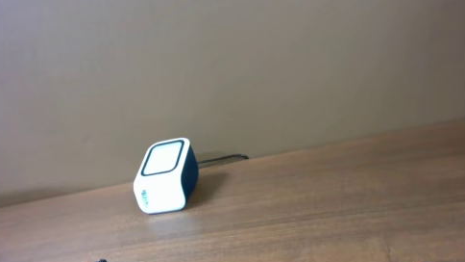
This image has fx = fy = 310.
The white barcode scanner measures 115 millimeters across.
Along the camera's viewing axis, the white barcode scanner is 511 millimeters out.
